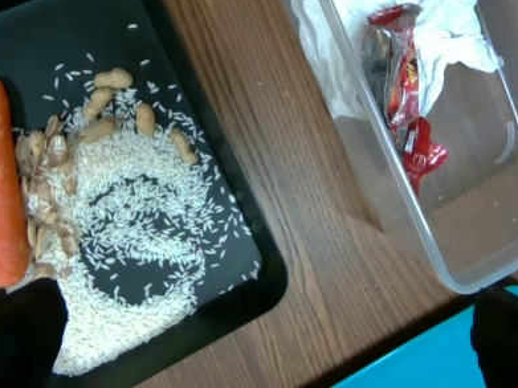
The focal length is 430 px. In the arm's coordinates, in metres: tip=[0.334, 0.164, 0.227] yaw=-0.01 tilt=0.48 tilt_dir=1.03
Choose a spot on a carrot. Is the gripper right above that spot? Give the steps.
Carrot: pixel (1, 249)
Going straight down, the gripper lands at: (189, 182)
Gap right in the image ~ -0.118 m
Gap up in the image ~ -0.038 m
Image right, in the arm's axes = (cos(yaw), sin(yaw)) = (cos(-0.01), sin(-0.01)) = (1.000, -0.010)
Image up, in the arm's axes = (-sin(yaw), cos(yaw)) = (0.010, 1.000)
Move = gap right * image right + gap up * image up = -0.118 * (1.000, -0.010) + (-0.038) * (0.010, 1.000) = (-0.118, -0.037) m
Goal = tip + move = (0.334, 0.164) + (-0.118, -0.037) = (0.216, 0.127) m
Distance to move = sqrt((-0.118)**2 + (-0.037)**2) = 0.124 m
Lined up (within 0.02 m)? 0.124 >= 0.02, so no
